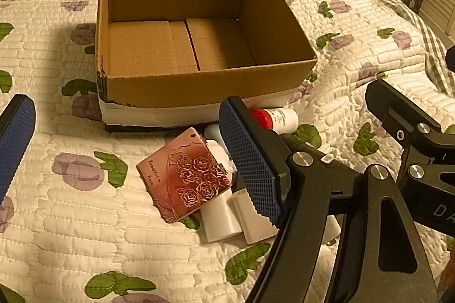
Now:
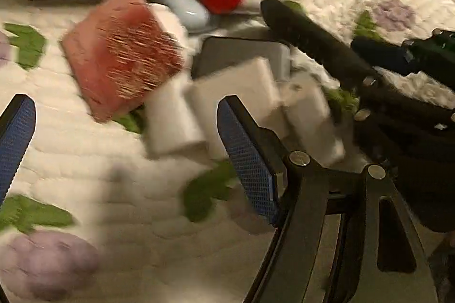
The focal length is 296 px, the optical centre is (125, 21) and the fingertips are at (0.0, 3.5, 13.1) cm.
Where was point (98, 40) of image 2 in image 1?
[169, 167]
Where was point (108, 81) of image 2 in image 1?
[176, 196]
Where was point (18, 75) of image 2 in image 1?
[110, 191]
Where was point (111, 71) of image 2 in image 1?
[179, 189]
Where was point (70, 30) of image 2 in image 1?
[145, 158]
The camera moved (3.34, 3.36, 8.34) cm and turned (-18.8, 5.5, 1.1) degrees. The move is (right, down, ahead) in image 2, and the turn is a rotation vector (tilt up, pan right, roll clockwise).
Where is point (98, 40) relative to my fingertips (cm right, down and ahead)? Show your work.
In image 1: (169, 167)
Lens distortion: too large to triangulate
Depth by eye ~ 19.0 cm
Right of the camera = (x - centre x) * depth / focal length = (98 - 125) * 19.0 / 296 = -1.7 cm
Down from the camera = (y - centre y) * depth / focal length = (40 - 21) * 19.0 / 296 = 1.2 cm
Offset = (right, down, depth) - fingertips = (-1.7, 1.2, 19.0) - (0.0, 3.5, 13.1) = (-1.7, -2.3, 5.9) cm
Between the fingers? no
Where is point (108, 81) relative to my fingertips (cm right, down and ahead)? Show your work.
In image 1: (176, 196)
Lens distortion: too large to triangulate
Depth by eye ~ 17.8 cm
Right of the camera = (x - centre x) * depth / focal length = (108 - 125) * 17.8 / 296 = -1.0 cm
Down from the camera = (y - centre y) * depth / focal length = (81 - 21) * 17.8 / 296 = 3.6 cm
Offset = (right, down, depth) - fingertips = (-1.0, 3.6, 17.8) - (0.0, 3.5, 13.1) = (-1.0, 0.1, 4.7) cm
Between the fingers? no
